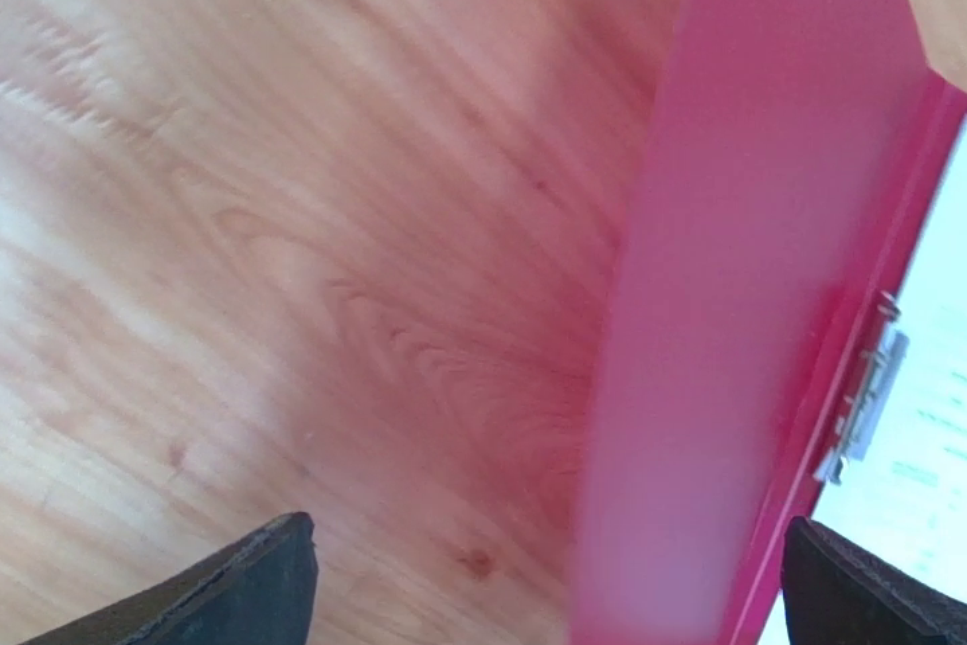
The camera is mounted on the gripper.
gripper advance to level with the folder seen at (883, 288): 25 centimeters.
sideways alignment to the folder seen at (883, 288): 16 centimeters to the right.
